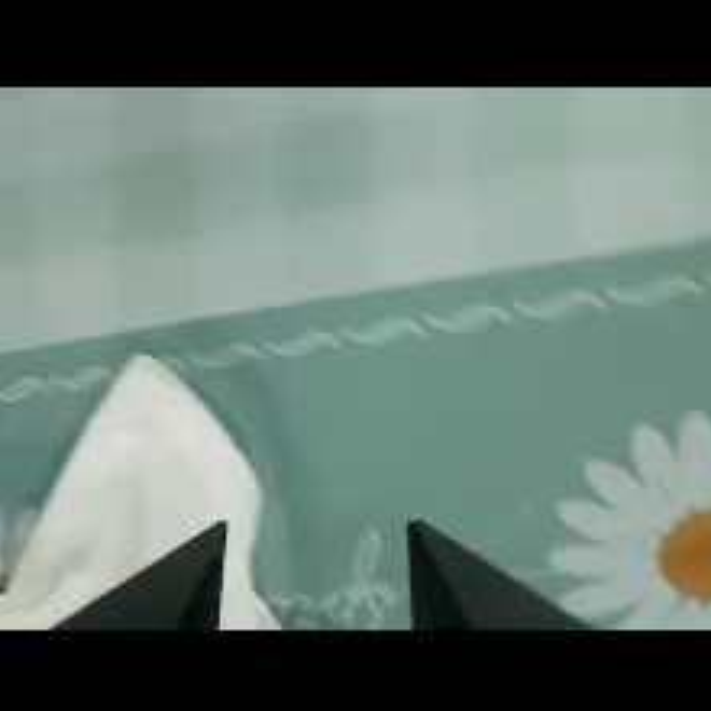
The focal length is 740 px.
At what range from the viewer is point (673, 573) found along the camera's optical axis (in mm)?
312

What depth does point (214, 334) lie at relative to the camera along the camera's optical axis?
0.350m

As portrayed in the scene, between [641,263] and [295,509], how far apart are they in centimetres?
18.3

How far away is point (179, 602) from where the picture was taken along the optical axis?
14.1 cm

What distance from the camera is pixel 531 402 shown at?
32.4 centimetres

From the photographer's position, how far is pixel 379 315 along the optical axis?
0.336 metres

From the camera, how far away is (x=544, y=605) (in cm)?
14.2

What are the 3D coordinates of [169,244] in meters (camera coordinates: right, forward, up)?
(-0.089, 0.354, 0.053)

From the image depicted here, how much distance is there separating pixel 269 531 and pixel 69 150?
0.687ft

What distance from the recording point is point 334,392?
0.339m

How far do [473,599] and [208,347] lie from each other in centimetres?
23.2

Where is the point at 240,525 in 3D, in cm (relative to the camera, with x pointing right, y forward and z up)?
(-5.4, 34.2, -8.0)

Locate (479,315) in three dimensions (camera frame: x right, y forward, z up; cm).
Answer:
(5.4, 32.8, 1.7)

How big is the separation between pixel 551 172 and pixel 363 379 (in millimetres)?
118

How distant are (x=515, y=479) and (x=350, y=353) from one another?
9.2 cm

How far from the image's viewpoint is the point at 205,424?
346mm

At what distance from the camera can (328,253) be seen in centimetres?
34.0

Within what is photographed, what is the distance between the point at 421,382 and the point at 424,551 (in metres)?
0.162
